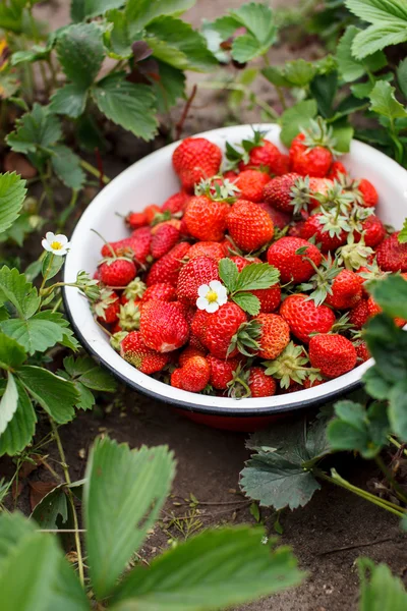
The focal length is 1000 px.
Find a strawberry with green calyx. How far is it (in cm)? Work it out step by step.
Position in the image: (313, 150)
Opposite edges: (304, 175), (323, 119)
Size in pixels = sqrt((323 - 304)**2 + (175 - 119)**2) = 59 px
Actual size ~ 4.1 cm
Distance = focal length * actual size / size in pixels = 1000 * 4.1 / 59 = 69.5 cm
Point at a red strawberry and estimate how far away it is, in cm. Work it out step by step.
Position in the image: (306, 317)
Opposite edges: (281, 306), (331, 327)
Size in pixels = sqrt((331 - 281)**2 + (327 - 306)**2) = 54 px
Actual size ~ 3.4 cm
Distance = focal length * actual size / size in pixels = 1000 * 3.4 / 54 = 63.0 cm
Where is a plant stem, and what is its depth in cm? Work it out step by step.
Position in the image: (71, 502)
Opposite edges: (51, 419), (83, 584)
Size in pixels = sqrt((83 - 51)**2 + (584 - 419)**2) = 168 px
Actual size ~ 11.0 cm
Distance = focal length * actual size / size in pixels = 1000 * 11.0 / 168 = 65.5 cm
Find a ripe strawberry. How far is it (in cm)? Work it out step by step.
Position in the image: (293, 260)
Opposite edges: (268, 251), (317, 266)
Size in pixels = sqrt((317 - 268)**2 + (266 - 251)**2) = 51 px
Actual size ~ 3.3 cm
Distance = focal length * actual size / size in pixels = 1000 * 3.3 / 51 = 64.7 cm
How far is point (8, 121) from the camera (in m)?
0.829
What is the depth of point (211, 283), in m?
0.614
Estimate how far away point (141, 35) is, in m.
0.740
